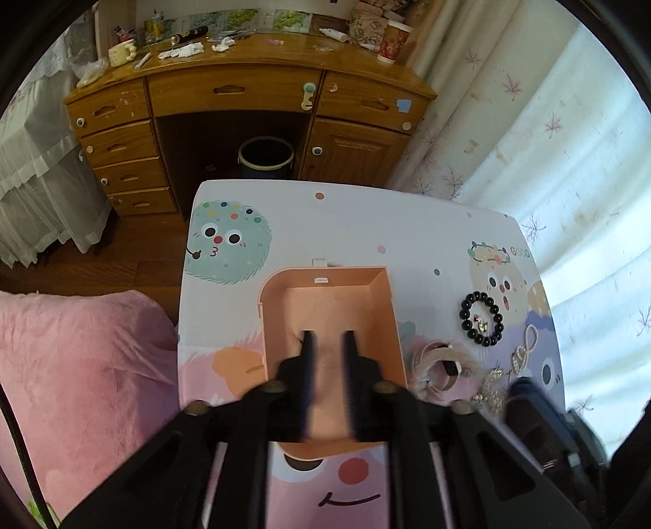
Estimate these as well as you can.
Please tell me the depth of the printed bench located at <366, 219> as seen from the camera.
A. 0.215 m
B. 0.345 m
B
how about the point at <380, 212>, is it farther than 0.8 m from the camera
A. Yes
B. No
B
Find the depth of the point at <133, 318>.
A. 0.373 m
B. 0.664 m
A
Q: distance between the open tray located at <325, 285> and the printed bench located at <366, 219>?
A. 0.088 m
B. 0.044 m
C. 0.125 m
D. 0.062 m
C
Could you work out the distance between the point at <367, 195> and the point at <133, 318>?
A. 1.450 m
B. 0.831 m
C. 0.476 m
D. 2.529 m
C
Along the viewing direction, how far away is the open tray located at <325, 285>?
A. 0.541 m
B. 0.279 m
B
Say which is nearer to the lens: the point at <367, 195> or the point at <187, 265>.
A. the point at <187, 265>
B. the point at <367, 195>
A
Which is farther away in this picture, the point at <457, 237> or the point at <162, 221>?
A. the point at <162, 221>
B. the point at <457, 237>
A
